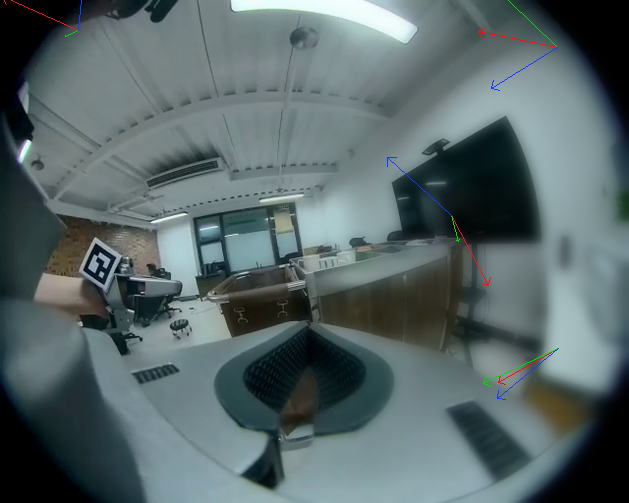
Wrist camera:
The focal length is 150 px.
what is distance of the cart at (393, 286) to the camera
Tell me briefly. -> It's 0.49 metres away.
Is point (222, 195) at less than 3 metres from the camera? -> No
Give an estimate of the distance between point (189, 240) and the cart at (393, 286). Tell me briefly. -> About 5.21 metres.
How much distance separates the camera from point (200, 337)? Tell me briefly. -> Depth: 1.81 metres.
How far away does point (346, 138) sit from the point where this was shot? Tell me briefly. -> The camera is 2.21 metres from point (346, 138).
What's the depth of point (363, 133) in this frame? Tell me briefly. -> Its depth is about 2.05 metres.
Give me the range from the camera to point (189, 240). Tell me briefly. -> That's 3.79 metres.
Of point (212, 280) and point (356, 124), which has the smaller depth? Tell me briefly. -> I'd say point (356, 124).
